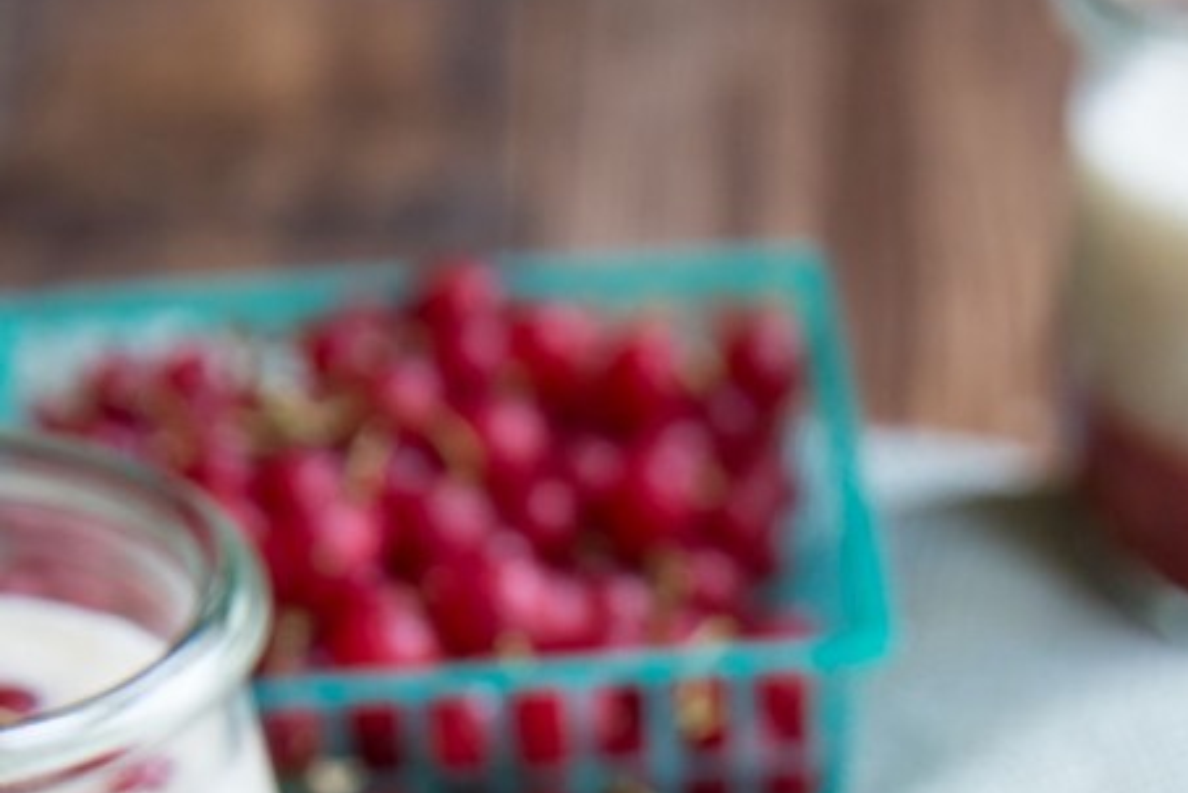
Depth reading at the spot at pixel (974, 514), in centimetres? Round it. About 62 cm
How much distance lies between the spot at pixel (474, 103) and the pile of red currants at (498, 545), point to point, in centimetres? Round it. About 20 cm
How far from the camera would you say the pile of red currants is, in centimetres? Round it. About 56 cm
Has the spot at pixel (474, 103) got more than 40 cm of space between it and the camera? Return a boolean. True
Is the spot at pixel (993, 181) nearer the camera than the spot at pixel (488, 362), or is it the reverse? The spot at pixel (488, 362)
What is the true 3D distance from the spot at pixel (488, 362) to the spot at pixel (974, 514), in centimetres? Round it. About 7 cm
